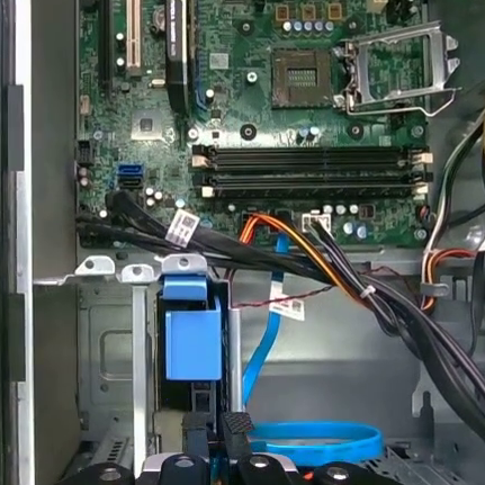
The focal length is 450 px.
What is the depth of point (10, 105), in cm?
16.2
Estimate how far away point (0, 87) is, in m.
0.159
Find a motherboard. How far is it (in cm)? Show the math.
Pixel: (224, 109)
Opposite edges: (79, 117), (425, 117)
Size in the image = 425 - 79 = 346 px
Physical size: about 24.4 cm
Depth = focal length * physical size / size in the image = 450 * 24.4 / 346 = 31.7 cm
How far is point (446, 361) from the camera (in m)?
0.217
